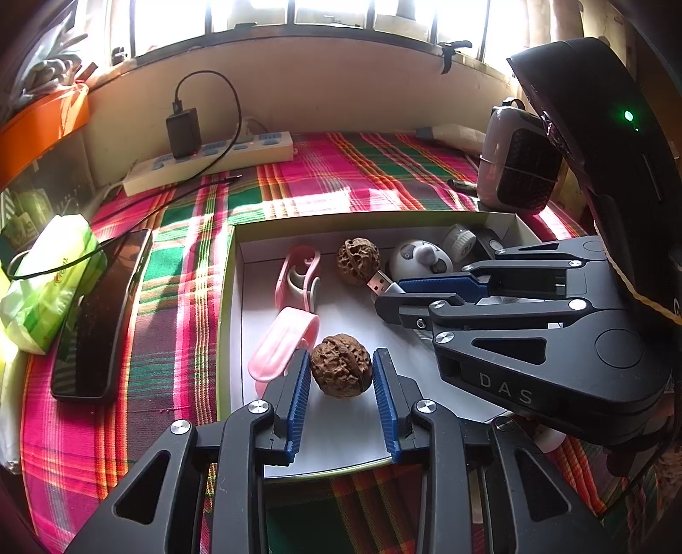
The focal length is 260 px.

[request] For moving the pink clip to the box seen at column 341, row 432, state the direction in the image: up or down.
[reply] down
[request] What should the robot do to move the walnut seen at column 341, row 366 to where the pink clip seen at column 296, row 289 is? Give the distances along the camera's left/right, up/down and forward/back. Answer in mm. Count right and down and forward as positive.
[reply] (-26, -32, 47)
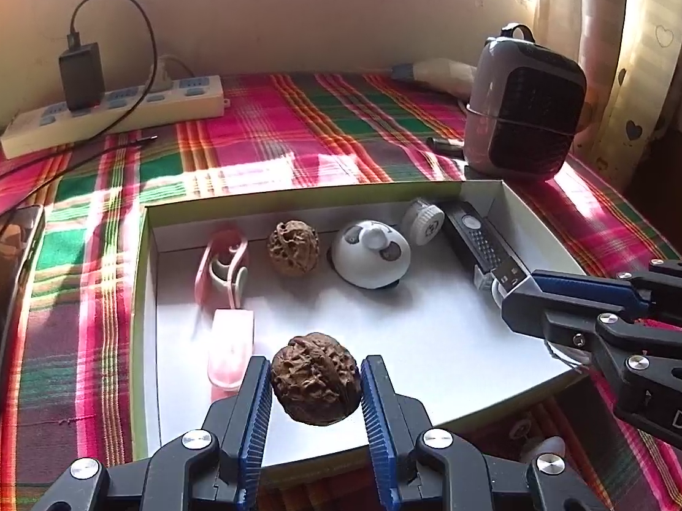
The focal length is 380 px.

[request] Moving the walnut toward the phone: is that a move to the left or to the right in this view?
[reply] left
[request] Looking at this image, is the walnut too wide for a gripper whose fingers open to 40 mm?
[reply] No
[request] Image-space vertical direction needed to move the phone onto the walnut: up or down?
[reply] down
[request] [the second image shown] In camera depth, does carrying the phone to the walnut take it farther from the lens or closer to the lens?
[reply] closer
